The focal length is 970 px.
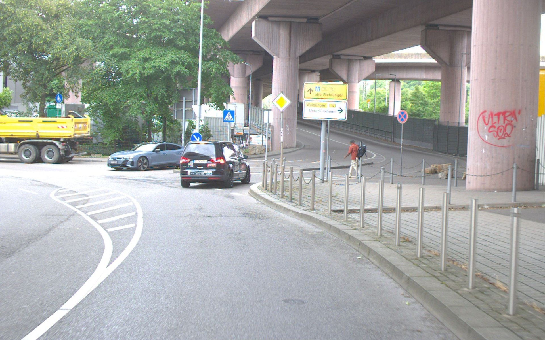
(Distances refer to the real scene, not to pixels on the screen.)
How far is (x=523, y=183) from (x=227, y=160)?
45.6ft

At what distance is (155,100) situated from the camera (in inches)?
2422

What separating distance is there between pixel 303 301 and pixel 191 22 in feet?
175

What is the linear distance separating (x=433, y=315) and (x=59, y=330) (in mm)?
3574

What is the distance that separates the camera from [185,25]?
61229mm

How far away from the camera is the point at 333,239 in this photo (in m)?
17.0

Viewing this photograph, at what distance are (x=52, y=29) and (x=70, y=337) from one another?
54313 mm

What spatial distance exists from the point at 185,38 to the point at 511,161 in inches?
1436

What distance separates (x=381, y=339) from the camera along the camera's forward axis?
8118mm

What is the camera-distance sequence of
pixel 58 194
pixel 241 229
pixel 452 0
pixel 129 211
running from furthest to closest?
1. pixel 452 0
2. pixel 58 194
3. pixel 129 211
4. pixel 241 229

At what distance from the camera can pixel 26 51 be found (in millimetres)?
60509

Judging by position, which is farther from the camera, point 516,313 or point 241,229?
point 241,229

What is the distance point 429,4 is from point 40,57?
3326 centimetres

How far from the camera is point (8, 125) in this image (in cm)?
5442

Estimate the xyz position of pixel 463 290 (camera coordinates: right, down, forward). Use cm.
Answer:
(198, 127, 1001)

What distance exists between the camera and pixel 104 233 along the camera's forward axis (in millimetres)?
17124

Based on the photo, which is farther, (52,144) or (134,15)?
(134,15)

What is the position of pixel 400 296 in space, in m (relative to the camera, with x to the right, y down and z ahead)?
(1.43, 1.42, 10.67)

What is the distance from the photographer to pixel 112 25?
212 ft

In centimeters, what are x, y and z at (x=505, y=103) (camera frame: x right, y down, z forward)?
(675, -180, 2791)

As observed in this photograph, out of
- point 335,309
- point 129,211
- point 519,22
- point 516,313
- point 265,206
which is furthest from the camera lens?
point 519,22

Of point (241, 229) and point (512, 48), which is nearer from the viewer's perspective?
point (241, 229)

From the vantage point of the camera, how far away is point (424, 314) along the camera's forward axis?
946cm
